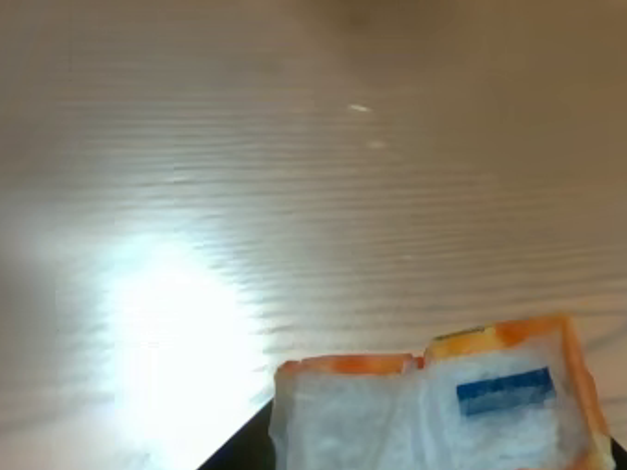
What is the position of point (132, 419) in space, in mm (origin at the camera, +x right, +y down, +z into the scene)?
(-80, 83, 291)

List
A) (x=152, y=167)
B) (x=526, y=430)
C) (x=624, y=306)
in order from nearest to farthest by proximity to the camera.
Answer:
(x=526, y=430) < (x=152, y=167) < (x=624, y=306)

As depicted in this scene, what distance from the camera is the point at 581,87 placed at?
26.7 centimetres

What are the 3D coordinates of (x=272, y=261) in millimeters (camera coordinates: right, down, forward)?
(-17, 12, 273)

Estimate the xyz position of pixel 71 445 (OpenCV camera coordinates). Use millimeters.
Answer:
(-105, 93, 290)

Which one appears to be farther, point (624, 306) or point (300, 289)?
point (624, 306)

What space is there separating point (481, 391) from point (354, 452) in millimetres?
17

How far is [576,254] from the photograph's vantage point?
306mm

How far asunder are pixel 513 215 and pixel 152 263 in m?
0.168

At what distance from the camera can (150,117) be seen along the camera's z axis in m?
0.239

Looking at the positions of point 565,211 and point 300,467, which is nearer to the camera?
point 300,467

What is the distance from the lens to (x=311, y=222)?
26.9 centimetres

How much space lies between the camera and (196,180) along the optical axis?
0.252 meters

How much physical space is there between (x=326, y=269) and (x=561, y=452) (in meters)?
0.213

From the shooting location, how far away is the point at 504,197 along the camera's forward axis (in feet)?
0.929

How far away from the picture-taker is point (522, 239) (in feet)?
0.969

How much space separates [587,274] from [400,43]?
0.552 ft

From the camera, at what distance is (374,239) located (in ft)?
0.914

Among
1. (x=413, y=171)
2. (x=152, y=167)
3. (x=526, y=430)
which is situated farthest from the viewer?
(x=413, y=171)

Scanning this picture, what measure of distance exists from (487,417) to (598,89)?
0.815 ft

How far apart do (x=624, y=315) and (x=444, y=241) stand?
135 mm

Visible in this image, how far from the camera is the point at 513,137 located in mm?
271
